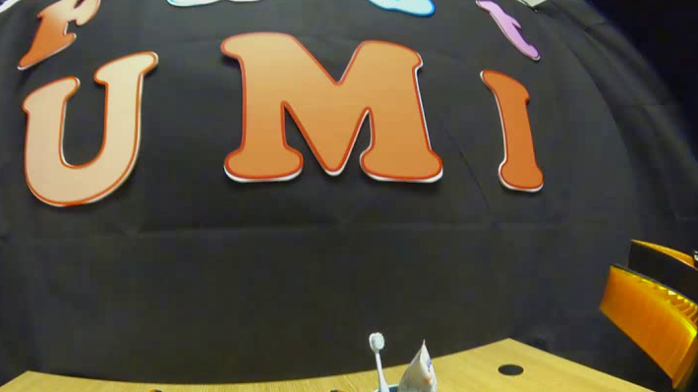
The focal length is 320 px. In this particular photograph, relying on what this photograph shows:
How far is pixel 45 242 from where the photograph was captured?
0.301m

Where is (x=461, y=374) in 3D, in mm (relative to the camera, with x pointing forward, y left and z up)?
(498, -254, -359)

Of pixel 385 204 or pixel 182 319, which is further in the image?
pixel 385 204

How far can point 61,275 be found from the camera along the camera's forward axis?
303mm

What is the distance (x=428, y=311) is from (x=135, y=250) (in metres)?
0.470

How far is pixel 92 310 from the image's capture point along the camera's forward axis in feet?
1.025

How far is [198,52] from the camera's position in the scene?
41.1 centimetres

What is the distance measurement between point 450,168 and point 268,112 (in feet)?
1.049

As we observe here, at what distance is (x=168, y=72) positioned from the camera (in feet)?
1.290

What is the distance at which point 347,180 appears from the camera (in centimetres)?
45.9

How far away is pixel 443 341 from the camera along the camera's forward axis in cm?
49.8

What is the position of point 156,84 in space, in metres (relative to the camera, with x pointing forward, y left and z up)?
(0.385, 0.262, 0.208)

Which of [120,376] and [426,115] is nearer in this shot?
[120,376]

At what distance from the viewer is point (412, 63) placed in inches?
20.86

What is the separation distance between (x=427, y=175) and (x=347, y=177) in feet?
0.448

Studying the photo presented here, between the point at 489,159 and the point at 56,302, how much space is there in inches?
32.15

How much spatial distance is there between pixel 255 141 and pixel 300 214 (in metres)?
0.130

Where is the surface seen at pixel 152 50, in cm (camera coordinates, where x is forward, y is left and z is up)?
(39.1, 27.6, 29.1)

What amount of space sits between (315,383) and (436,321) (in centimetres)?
23.6

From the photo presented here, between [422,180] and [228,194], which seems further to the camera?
[422,180]

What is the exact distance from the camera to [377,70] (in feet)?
1.639
